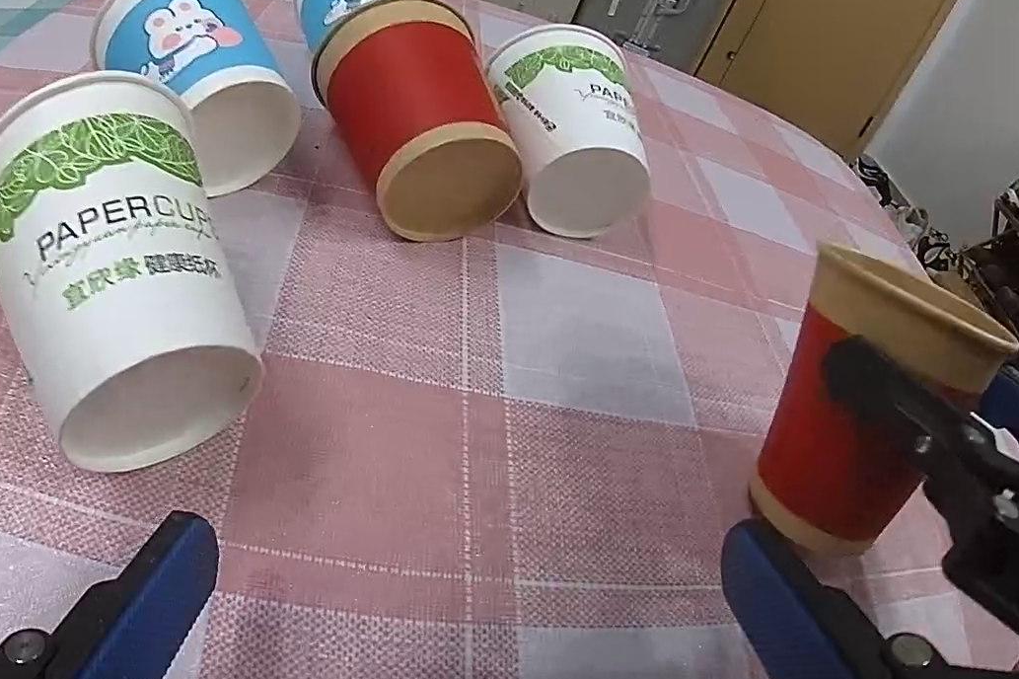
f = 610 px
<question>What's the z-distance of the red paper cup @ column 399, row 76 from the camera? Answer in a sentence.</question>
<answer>In camera coordinates, the red paper cup @ column 399, row 76 has a depth of 20.6 cm.</answer>
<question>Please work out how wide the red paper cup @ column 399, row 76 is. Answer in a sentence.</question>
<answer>The red paper cup @ column 399, row 76 has a width of 5.7 cm.</answer>
